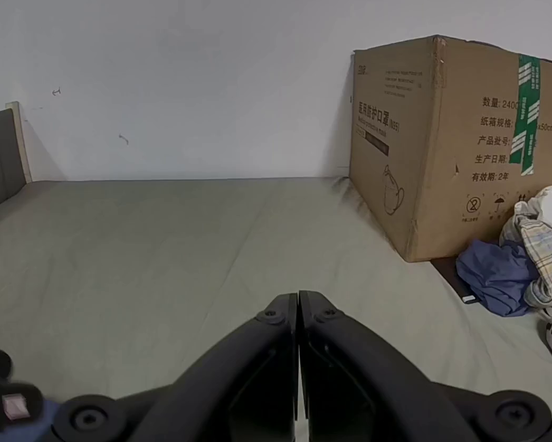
Q: Find the distance between point (483, 265) and the camera. (in inches) Roughly is fine. Don't use digits.
A: twenty-one inches
Q: Find the distance between point (506, 193) and the camera. (in inches) Roughly is fine. Don't use digits.
A: twenty-two inches
Q: Find the distance between point (168, 38) and the camera. (in inches) Roughly is fine. Don't use digits.
A: thirty-seven inches
Q: Find the distance between point (525, 247) and the camera. (in inches) Roughly is fine. Don't use digits.
A: eighteen inches
Q: Find the distance between point (368, 33) and the camera. (in inches) Roughly is fine. Don't use digits.
A: thirty-seven inches
Q: Find the distance between point (251, 142) and the camera. (in inches) Roughly is fine. Don't use digits.
A: forty-five inches
Q: Would you say point (151, 402) lies more than 1 inch from where the camera is? (yes/no)
A: yes
